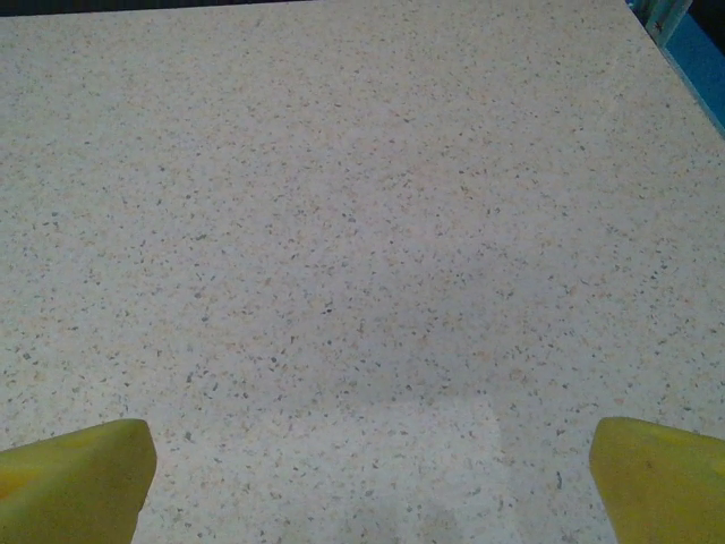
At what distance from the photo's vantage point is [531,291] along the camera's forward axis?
0.274 metres

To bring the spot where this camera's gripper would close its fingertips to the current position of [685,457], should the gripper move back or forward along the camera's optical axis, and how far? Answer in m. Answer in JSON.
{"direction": "back", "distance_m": 0.022}

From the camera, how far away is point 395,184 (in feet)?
1.045

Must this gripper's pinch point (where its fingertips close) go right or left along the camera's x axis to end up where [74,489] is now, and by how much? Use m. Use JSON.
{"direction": "left", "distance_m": 0.047}

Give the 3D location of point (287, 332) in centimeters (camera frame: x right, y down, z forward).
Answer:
(-4.5, 3.3, 26.1)

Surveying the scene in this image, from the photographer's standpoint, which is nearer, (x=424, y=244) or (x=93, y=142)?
(x=424, y=244)

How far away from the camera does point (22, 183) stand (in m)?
0.321

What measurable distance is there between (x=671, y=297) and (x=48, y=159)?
0.445 meters

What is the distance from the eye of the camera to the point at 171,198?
31.2 cm

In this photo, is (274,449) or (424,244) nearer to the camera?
(274,449)

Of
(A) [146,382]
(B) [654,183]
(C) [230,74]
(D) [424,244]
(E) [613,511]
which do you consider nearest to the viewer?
(E) [613,511]

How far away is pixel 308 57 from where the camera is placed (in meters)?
0.393

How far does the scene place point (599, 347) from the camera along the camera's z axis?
255 mm

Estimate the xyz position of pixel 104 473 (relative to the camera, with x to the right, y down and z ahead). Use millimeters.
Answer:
(-46, 35, 77)

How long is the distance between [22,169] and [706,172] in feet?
1.664

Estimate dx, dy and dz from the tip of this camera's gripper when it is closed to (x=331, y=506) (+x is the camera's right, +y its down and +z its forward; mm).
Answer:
(-17, 77, 122)

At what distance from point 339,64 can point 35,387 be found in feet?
1.080

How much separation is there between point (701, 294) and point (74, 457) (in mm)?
327

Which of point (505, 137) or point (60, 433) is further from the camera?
point (505, 137)

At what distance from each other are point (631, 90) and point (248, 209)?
331mm

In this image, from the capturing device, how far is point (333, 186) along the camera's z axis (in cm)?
31.7

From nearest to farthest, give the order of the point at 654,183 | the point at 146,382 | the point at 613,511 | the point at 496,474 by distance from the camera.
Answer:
the point at 613,511, the point at 496,474, the point at 146,382, the point at 654,183

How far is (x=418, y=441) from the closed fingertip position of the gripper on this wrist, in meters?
0.149

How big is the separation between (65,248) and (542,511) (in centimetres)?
32.4

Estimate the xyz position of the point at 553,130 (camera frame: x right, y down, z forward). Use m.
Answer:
(0.148, -0.114, 0.345)

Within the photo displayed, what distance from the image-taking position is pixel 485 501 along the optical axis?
21.6 centimetres

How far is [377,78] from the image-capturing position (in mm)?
378
